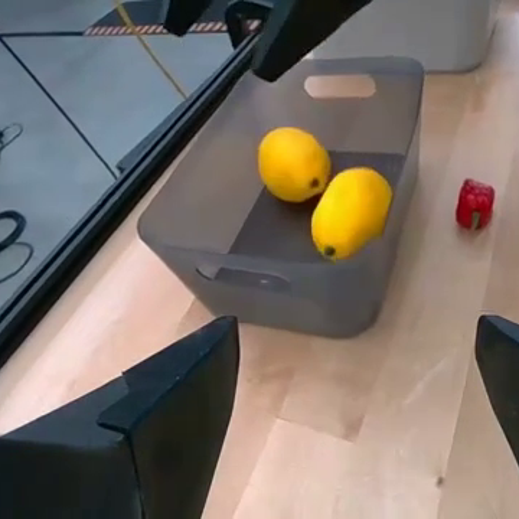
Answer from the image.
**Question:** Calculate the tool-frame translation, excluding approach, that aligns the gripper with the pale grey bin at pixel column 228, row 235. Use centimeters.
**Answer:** 7.8 cm left / 4.4 cm down

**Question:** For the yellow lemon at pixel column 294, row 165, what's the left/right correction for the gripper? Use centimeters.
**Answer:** 2.7 cm left

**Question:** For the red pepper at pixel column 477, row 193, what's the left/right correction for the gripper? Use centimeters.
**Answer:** 9.5 cm right

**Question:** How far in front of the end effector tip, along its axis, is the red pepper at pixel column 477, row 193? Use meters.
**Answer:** 0.208 m

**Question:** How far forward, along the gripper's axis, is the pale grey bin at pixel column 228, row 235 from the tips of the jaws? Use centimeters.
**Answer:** 24.2 cm

